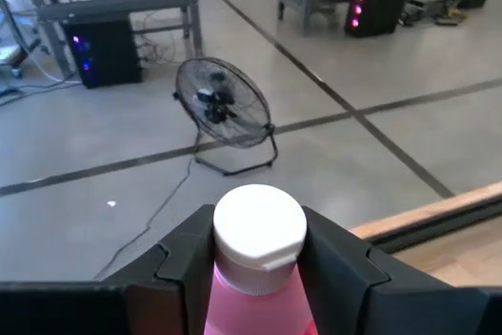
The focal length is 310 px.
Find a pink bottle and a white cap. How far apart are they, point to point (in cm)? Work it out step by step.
Pink bottle: at (259, 311), depth ≈ 9.4 cm
White cap: at (259, 215), depth ≈ 8.8 cm
Gap across the image ≈ 3.0 cm
Depth gap = 9.4 - 8.8 = 0.6 cm
Straight-line distance = √(gap across the image² + depth gap²) = √(3.0² + 0.6²) = 3.1 cm
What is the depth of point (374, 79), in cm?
246.5
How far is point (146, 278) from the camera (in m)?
0.060
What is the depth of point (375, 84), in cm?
239.7
